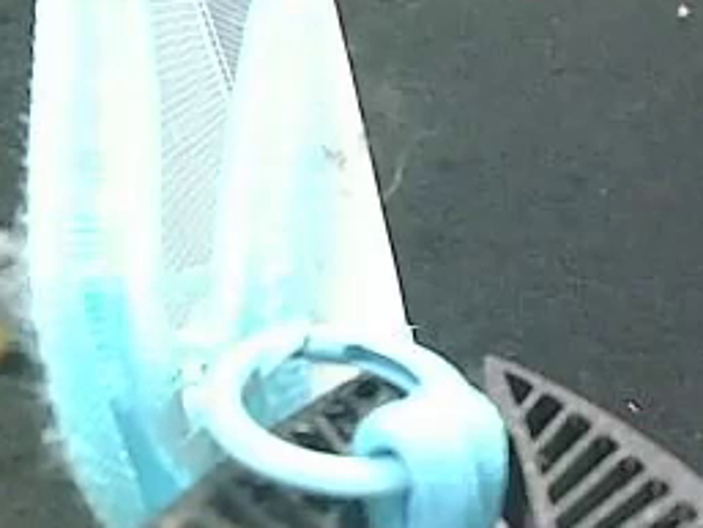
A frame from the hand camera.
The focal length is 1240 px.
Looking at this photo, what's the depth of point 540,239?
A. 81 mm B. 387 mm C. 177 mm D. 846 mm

B

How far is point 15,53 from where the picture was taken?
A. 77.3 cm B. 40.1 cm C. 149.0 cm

B

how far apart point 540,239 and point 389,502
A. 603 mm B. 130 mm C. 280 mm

C

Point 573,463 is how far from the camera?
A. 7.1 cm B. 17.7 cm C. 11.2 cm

C

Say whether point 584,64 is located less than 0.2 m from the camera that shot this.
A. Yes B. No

B

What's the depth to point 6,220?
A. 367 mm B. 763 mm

A

